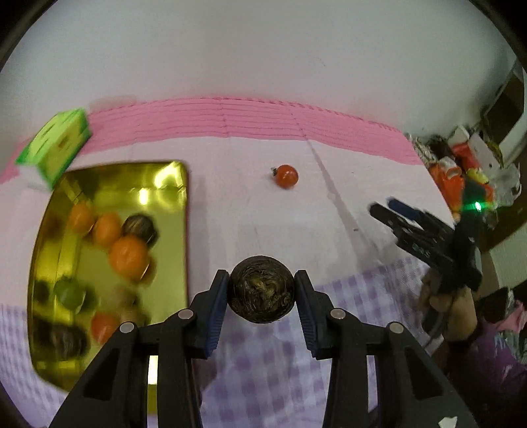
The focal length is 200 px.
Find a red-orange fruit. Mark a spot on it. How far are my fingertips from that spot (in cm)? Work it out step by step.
Where the fingertips would meet: pixel (261, 276), depth ≈ 13.1 cm
Red-orange fruit: pixel (286, 176), depth ≈ 26.8 cm
Forward = object depth − fingertip depth = 26.8 − 13.1 = 13.7 cm
Right of the fingertips ≈ 3.3 cm
Down from the fingertips ≈ -9.8 cm
Distance = √(forward² + right² + down²) = √(13.7² + 3.3² + (-9.8)²) = 17.2 cm
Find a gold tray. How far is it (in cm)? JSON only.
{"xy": [171, 230], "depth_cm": 21.1}
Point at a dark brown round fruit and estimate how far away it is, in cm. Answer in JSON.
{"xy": [262, 291], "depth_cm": 9.8}
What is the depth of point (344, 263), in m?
0.244
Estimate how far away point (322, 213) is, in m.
0.276
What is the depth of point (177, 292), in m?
0.181
